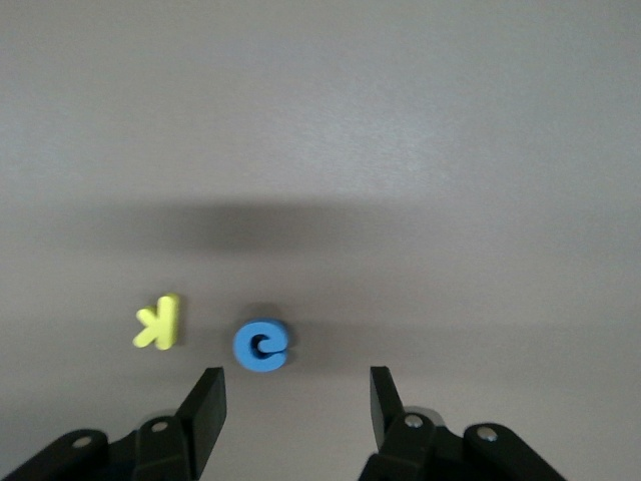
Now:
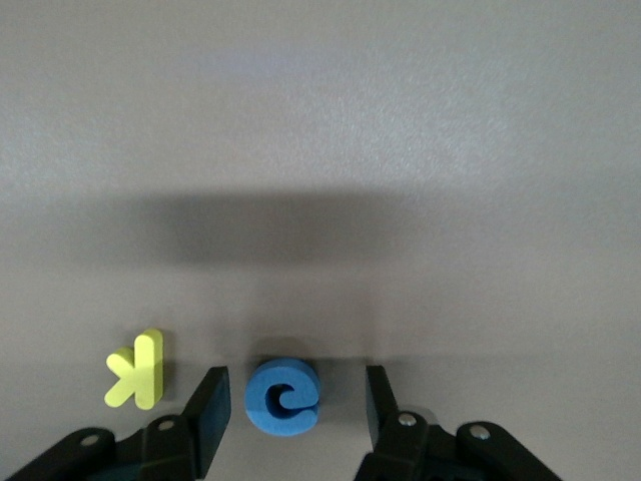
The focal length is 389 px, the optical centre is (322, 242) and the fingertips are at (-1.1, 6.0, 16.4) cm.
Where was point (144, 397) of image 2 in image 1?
[164, 341]
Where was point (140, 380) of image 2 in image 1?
[161, 328]
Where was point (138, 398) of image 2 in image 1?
[159, 342]
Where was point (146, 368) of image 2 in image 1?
[167, 320]
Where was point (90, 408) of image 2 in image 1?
[121, 348]
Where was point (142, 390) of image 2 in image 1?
[162, 336]
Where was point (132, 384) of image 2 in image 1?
[155, 331]
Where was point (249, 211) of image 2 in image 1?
[249, 215]
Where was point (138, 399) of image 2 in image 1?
[159, 342]
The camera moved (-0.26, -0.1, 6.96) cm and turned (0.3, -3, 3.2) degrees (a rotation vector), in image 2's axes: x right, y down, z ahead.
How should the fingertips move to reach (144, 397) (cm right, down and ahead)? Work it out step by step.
In image 1: (164, 341)
Lens distortion: small
Corrected for the turn = (164, 341) rotated by (-0.3, 3, -3.2) degrees = (193, 349)
Shift in x = 193 - 144 = 49 px
Pixels from centre = 193 - 322 = -129 px
Depth = (focal length * move right - pixels from centre * move ahead) / shift = (389 * (-0.26) - (-129) * 6.96) / 49 = (-101.14 - (-897.84)) / 49 = 796.7 / 49 = 16.3 cm
Right of the camera = (x - centre x) * depth / focal length = (144 - 322) * 16.3 / 389 = -7.5 cm
Down from the camera = (y - centre y) * depth / focal length = (397 - 242) * 16.3 / 389 = 6.5 cm
Offset = (right, down, depth) - fingertips = (-7.5, 6.5, 16.3) - (-1.1, 6.0, 16.4) = (-6.4, 0.5, -0.1) cm
Is that point where the fingertips would close? no
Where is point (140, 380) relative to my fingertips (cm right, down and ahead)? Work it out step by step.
In image 1: (161, 328)
Lens distortion: small
Corrected for the turn = (161, 328) rotated by (-0.3, 3, -3.2) degrees = (189, 337)
Shift in x = 189 - 140 = 49 px
Pixels from centre = 189 - 322 = -133 px
Depth = (focal length * move right - pixels from centre * move ahead) / shift = (389 * (-0.26) - (-133) * 6.96) / 49 = (-101.14 - (-925.68)) / 49 = 824.54 / 49 = 16.8 cm
Right of the camera = (x - centre x) * depth / focal length = (140 - 322) * 16.8 / 389 = -7.9 cm
Down from the camera = (y - centre y) * depth / focal length = (380 - 242) * 16.8 / 389 = 6.0 cm
Offset = (right, down, depth) - fingertips = (-7.9, 6.0, 16.8) - (-1.1, 6.0, 16.4) = (-6.8, 0.0, 0.4) cm
Is that point where the fingertips would close? no
